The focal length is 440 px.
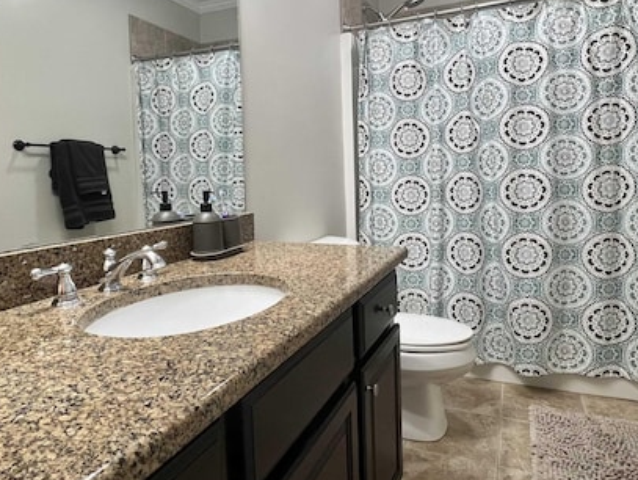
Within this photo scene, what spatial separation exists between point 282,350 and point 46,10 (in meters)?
0.86

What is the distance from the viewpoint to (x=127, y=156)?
3.69 ft

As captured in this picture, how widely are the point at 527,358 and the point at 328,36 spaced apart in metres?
1.86

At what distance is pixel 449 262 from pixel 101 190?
170cm

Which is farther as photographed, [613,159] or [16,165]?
[613,159]

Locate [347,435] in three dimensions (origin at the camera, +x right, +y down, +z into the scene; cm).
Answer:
(6, 41, 98)

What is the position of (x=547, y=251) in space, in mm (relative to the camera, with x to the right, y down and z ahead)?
(1078, 47, 2043)

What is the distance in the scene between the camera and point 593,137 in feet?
6.21

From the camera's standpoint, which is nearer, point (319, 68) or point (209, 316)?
point (209, 316)

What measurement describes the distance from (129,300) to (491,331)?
1.83 m

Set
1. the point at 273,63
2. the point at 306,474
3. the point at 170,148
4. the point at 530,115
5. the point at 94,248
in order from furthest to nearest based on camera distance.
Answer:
the point at 530,115 > the point at 273,63 > the point at 170,148 > the point at 94,248 > the point at 306,474

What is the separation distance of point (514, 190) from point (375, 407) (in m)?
1.38

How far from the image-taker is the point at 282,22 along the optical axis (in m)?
1.69

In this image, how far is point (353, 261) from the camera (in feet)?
3.84

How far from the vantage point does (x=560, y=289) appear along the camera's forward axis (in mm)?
2058

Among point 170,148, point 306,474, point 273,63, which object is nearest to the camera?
point 306,474

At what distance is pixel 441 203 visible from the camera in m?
2.21

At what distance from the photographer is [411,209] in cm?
228

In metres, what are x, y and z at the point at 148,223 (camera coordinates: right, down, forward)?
(-0.47, -0.05, 1.21)

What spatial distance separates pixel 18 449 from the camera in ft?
1.39

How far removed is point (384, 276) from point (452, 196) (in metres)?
1.15

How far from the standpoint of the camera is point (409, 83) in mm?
2175
